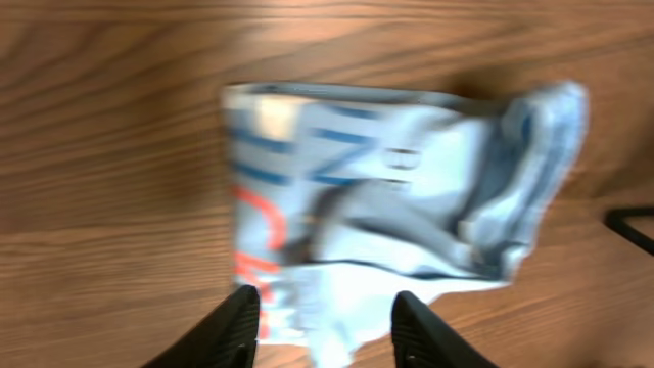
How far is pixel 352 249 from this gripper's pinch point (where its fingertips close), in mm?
125

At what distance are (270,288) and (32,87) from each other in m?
0.185

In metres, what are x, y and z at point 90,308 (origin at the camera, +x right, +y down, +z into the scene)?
(-0.181, 0.094, 0.249)

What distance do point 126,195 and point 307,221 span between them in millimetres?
121

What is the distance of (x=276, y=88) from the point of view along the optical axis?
0.208m

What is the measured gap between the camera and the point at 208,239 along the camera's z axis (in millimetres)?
247

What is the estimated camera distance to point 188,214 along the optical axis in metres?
0.234

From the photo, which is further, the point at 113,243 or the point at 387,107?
the point at 113,243

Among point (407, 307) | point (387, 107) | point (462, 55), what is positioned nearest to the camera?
point (407, 307)

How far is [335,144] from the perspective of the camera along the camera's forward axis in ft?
0.666

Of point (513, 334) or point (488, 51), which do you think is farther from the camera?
point (513, 334)

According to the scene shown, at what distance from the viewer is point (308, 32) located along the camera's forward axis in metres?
0.201

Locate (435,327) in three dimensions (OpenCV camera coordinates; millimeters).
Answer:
(22, 30, 69)

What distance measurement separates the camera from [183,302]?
266 millimetres

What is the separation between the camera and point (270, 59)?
20.3 centimetres

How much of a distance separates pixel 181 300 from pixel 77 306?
73mm

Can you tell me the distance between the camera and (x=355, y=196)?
216mm

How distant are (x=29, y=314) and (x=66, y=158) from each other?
131mm

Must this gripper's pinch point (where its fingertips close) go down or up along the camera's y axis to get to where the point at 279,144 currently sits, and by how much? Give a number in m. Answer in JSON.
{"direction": "up", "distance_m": 0.058}

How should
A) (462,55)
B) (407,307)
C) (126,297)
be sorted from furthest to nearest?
(126,297) → (462,55) → (407,307)

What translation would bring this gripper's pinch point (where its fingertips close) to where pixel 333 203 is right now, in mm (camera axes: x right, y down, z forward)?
(4, -21, 120)

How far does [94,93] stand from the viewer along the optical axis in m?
0.189

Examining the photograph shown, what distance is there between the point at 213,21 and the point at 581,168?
0.331 metres

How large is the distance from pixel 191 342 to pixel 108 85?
18.4cm

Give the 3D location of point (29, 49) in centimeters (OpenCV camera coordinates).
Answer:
(-15.8, -7.1, 17.3)

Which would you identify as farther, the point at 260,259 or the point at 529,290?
the point at 529,290

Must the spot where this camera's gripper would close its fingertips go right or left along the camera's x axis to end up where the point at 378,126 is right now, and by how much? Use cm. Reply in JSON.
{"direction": "right", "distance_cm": 3.2}
